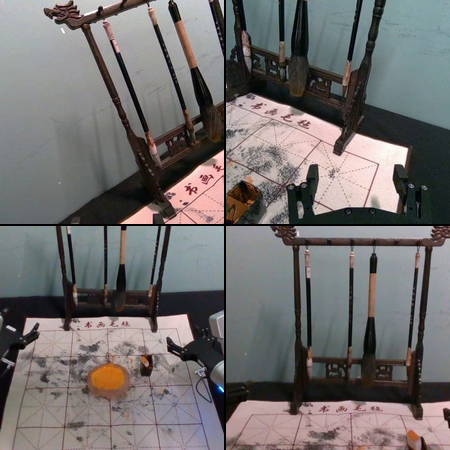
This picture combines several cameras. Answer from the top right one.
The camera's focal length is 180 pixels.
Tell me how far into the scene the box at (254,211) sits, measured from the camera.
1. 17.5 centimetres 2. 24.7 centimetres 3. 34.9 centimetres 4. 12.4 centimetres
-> 1
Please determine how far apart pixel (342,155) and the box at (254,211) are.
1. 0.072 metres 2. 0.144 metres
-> 2
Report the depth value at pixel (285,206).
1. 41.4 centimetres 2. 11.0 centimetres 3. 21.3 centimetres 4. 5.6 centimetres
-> 3
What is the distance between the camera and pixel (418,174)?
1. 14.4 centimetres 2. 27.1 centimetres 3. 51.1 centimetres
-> 2
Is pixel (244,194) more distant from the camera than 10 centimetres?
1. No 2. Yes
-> 2
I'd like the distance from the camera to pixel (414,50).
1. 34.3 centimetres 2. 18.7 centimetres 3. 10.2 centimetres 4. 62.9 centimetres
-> 1
